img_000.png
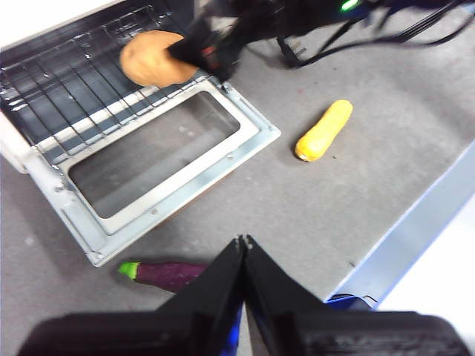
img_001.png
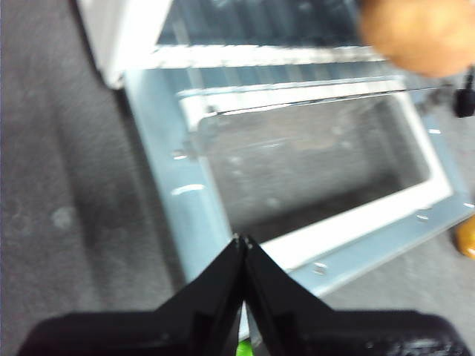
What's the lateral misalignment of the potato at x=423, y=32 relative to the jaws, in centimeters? 12 to the right
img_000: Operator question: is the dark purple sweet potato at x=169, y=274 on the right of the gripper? no
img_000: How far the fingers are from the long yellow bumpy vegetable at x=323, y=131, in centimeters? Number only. 40
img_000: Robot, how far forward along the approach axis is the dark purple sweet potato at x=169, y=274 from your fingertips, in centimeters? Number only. 22
